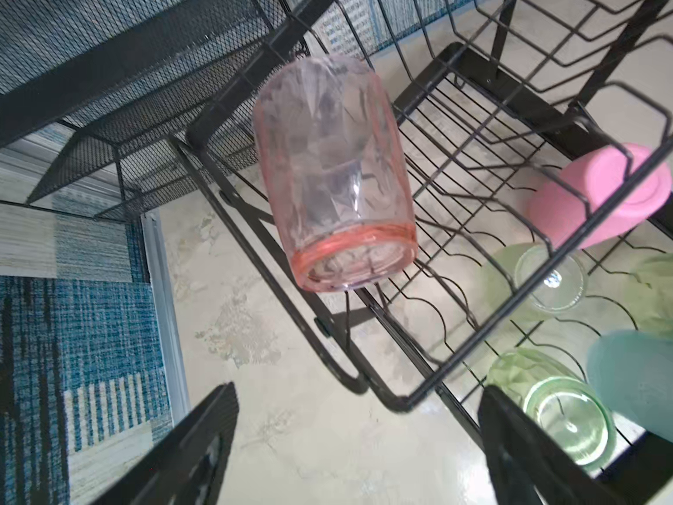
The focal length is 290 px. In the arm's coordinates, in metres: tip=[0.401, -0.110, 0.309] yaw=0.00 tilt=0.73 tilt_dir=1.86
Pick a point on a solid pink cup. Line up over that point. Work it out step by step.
Solid pink cup: pixel (592, 174)
Spot straight below the gripper: (376, 374)
Offset right in the image ≈ 0.161 m
Offset up in the image ≈ 0.124 m
Image right, in the arm's axes = (cos(yaw), sin(yaw)) = (cos(0.00), sin(0.00)) = (1.000, 0.000)
Image up, in the arm's axes = (-sin(yaw), cos(yaw)) = (0.000, 1.000)
Move = offset right * image right + offset up * image up = 0.161 * (1.000, 0.000) + 0.124 * (0.000, 1.000) = (0.161, 0.124) m
Target = tip + move = (0.401, -0.110) + (0.161, 0.124) = (0.562, 0.014) m
Length of the move = sqrt(0.161^2 + 0.124^2) = 0.203 m
Lined up to begin with (within 0.02 m)? 0.203 >= 0.02, so no
